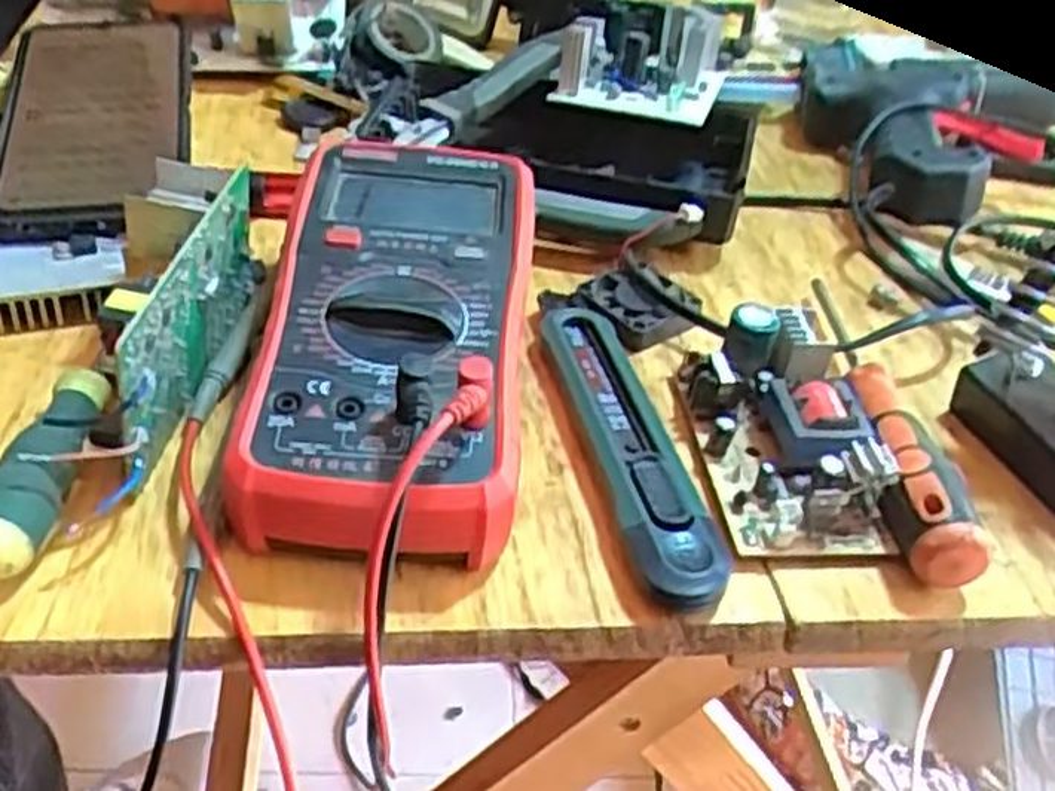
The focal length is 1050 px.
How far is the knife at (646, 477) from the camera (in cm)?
36.5
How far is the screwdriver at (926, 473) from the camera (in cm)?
37.9
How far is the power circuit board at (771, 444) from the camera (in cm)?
36.3
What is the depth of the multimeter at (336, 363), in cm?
36.5
